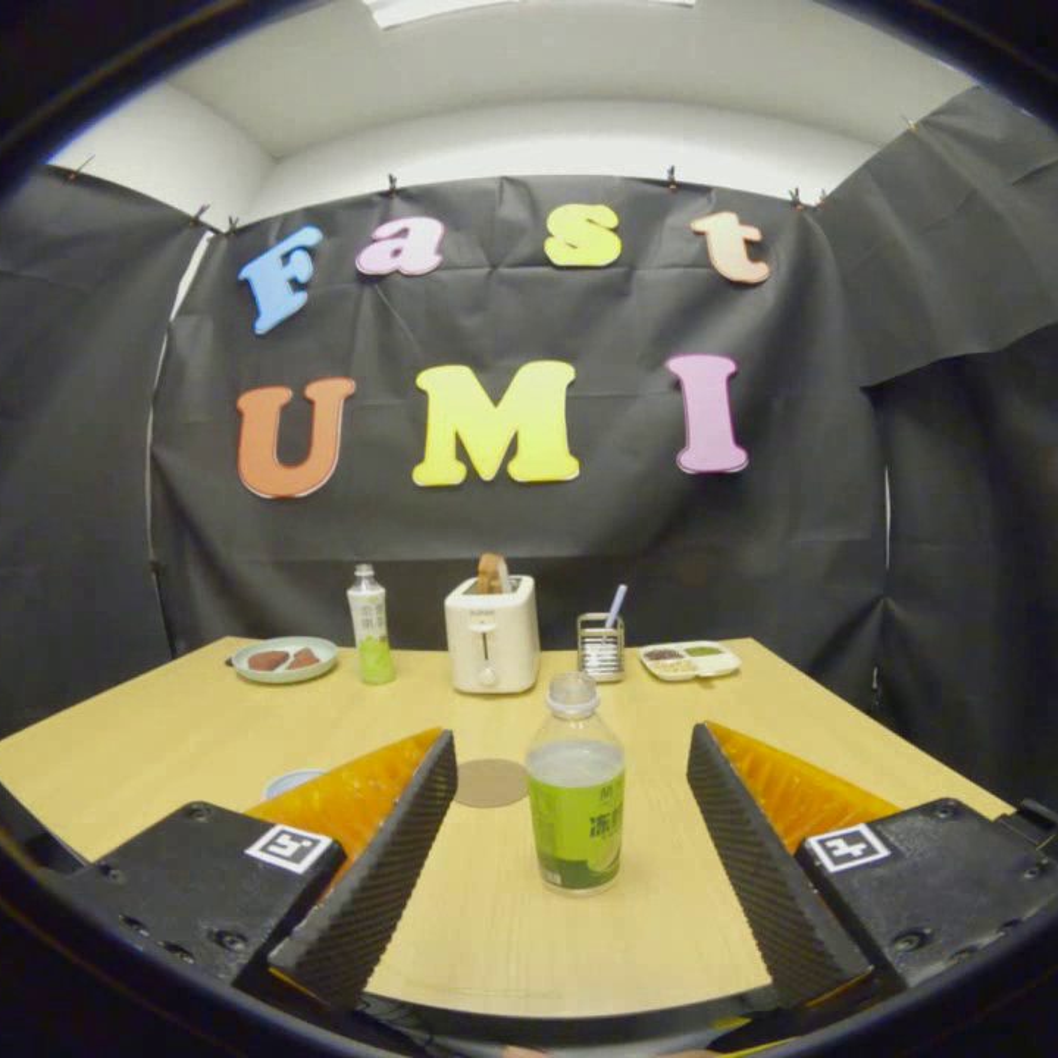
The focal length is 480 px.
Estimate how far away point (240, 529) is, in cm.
87.0
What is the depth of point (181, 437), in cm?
85.1
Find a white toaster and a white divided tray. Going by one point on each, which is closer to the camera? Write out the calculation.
White toaster: at (492, 634), depth ≈ 62.7 cm
White divided tray: at (689, 659), depth ≈ 71.7 cm
Comparison: 62.7 < 71.7
Answer: white toaster
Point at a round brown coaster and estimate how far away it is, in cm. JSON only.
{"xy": [491, 783], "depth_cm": 40.0}
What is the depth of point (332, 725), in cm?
49.6
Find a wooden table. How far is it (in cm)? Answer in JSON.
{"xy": [212, 722], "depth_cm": 43.3}
